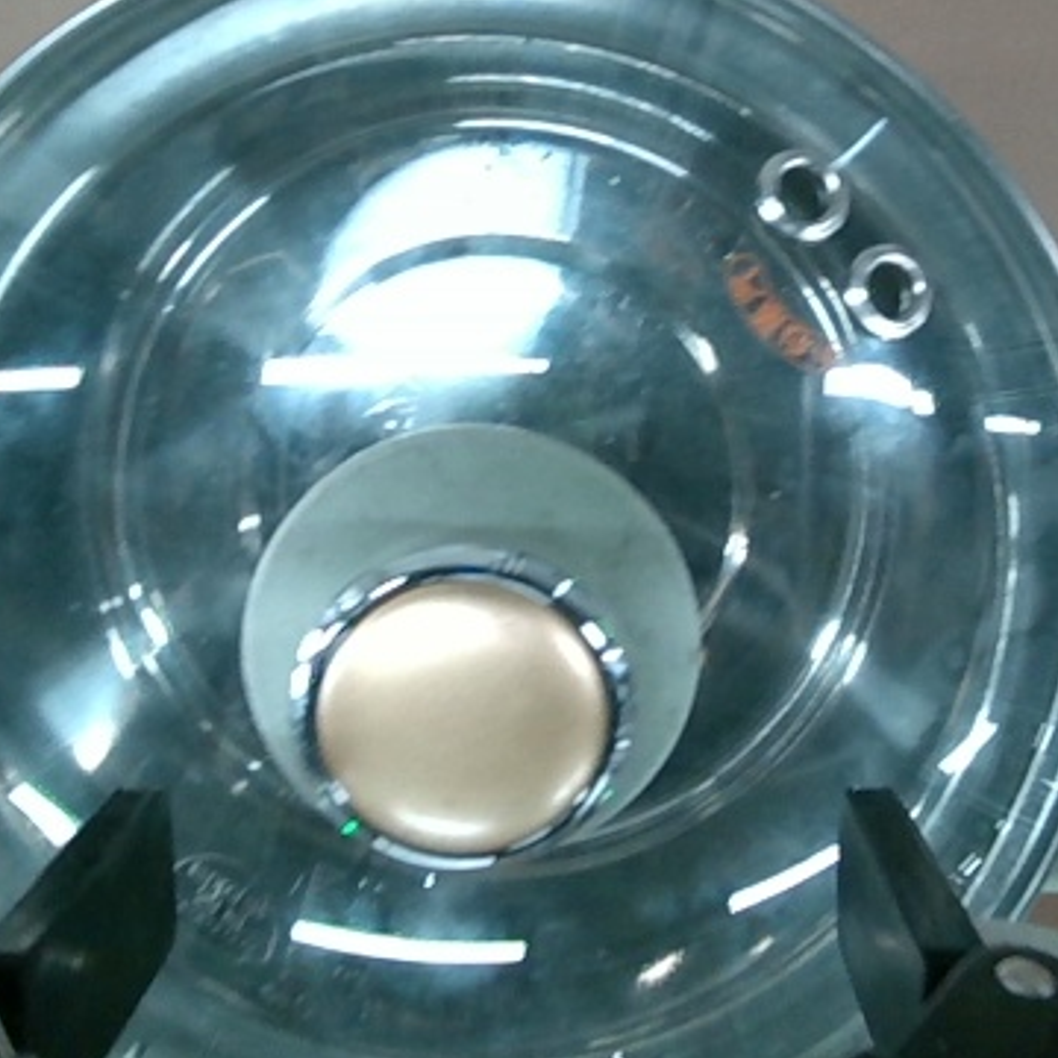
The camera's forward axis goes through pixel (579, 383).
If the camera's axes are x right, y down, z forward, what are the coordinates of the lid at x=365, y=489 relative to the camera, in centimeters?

(-3.1, 1.5, 16.7)

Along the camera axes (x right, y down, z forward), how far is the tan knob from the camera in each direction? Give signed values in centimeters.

(-1.5, 4.0, 14.5)

